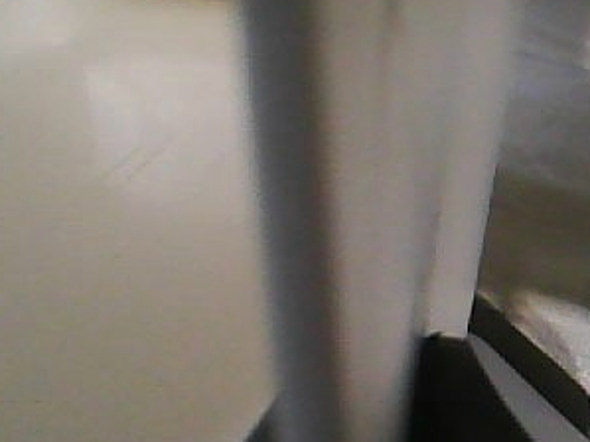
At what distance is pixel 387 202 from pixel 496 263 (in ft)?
2.303

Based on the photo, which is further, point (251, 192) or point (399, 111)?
point (251, 192)

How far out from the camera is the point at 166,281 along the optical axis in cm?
31.7

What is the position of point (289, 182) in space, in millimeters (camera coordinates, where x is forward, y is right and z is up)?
(66, 0, 3)

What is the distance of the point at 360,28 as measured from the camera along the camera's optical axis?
7.1cm

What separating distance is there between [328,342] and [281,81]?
0.187ft

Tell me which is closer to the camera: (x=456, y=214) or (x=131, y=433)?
(x=456, y=214)

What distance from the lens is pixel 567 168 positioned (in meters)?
0.741

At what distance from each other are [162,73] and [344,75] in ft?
1.368

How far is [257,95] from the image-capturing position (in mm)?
63

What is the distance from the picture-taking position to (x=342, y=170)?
0.070 meters

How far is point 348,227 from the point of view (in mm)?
75

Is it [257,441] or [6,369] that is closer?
[257,441]

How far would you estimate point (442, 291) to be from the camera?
0.508 feet

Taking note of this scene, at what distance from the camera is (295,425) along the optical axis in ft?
0.311

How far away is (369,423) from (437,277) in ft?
0.100

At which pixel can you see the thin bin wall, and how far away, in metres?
[373, 99], 0.077 metres

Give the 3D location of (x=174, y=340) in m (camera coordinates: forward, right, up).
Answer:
(0.288, -0.034, -0.034)
